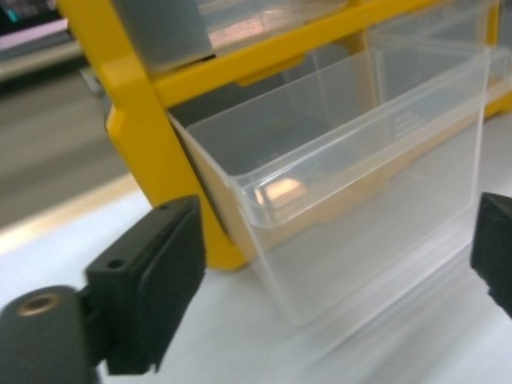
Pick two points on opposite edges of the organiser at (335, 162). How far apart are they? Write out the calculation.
Real span ≈ 12.4 cm
Edge pixels: (330, 64), (433, 270)
Span in the image = √((433 − 330)² + (270 − 64)²) = 230 px
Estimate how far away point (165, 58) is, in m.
0.15
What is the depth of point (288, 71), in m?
0.19
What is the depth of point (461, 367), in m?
0.14
